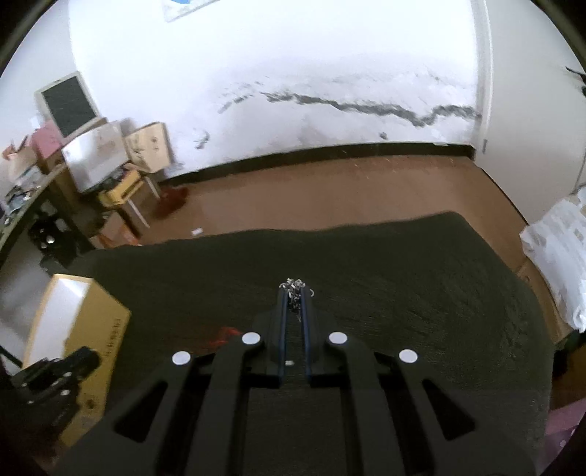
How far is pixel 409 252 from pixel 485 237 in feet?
2.90

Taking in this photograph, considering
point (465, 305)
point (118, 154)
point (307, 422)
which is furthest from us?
point (118, 154)

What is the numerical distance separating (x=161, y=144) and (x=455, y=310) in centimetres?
174.1

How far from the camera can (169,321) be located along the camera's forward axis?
11.78 inches

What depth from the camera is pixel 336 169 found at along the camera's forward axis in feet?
4.47

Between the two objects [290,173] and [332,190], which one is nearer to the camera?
[332,190]

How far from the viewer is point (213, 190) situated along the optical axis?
1.48m

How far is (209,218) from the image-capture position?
126.2 centimetres

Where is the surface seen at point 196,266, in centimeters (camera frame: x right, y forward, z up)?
(-17.5, 37.2, -4.7)

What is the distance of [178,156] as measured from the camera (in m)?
1.46

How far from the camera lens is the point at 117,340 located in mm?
273

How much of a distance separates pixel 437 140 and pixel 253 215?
1357mm

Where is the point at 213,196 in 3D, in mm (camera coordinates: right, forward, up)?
(-545, 1422, 289)

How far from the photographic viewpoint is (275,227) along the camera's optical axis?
110.2cm

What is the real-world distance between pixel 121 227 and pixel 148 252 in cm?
101.8

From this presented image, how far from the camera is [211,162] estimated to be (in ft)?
4.93

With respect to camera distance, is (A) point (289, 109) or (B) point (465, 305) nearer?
(B) point (465, 305)
